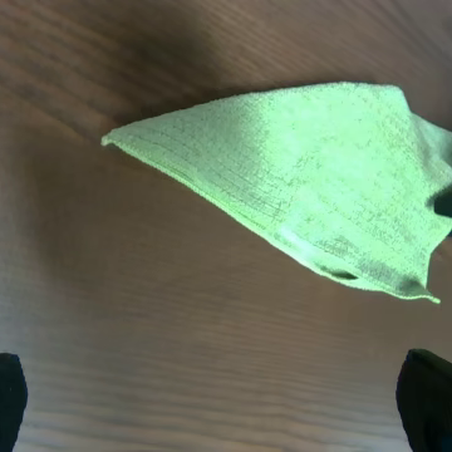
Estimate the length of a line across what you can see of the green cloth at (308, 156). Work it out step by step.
Real size ≈ 13.7 cm
Endpoints: (261, 236), (353, 83)
Apparent size = √((353 - 261)² + (236 - 83)²) = 179 px
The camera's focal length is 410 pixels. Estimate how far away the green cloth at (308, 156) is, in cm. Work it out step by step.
Distance = focal length · real size / apparent size = 410 · 13.7 / 179 = 31.4 cm
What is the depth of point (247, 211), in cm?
29.4
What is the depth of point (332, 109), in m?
0.313
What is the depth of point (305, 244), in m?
0.316
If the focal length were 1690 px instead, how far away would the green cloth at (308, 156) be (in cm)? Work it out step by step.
Distance = focal length · real size / apparent size = 1690 · 13.7 / 179 = 129.3 cm
